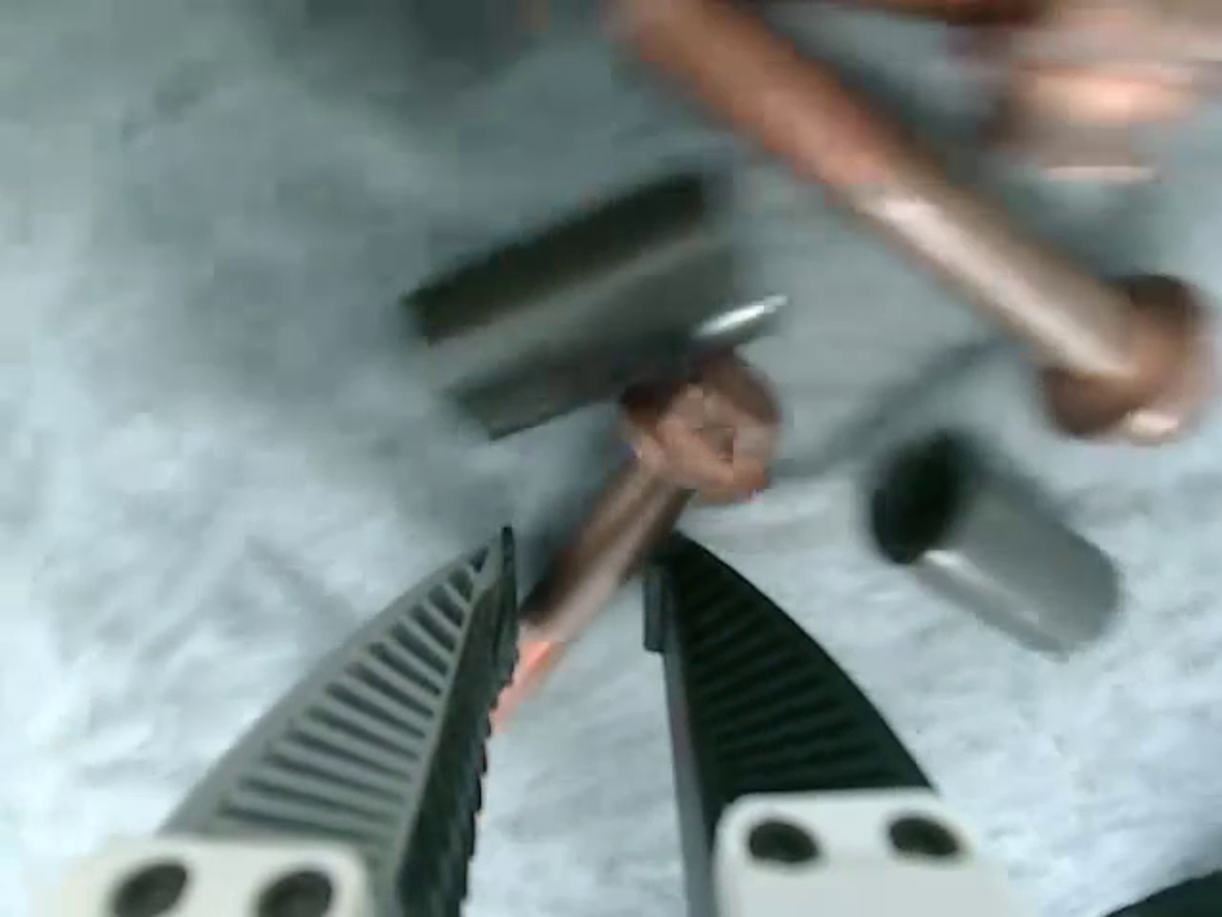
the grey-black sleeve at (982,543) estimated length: 4.3cm
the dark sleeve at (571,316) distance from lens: 10.0cm
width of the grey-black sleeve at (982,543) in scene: 2.0cm
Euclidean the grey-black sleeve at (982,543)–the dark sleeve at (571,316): 6.7cm
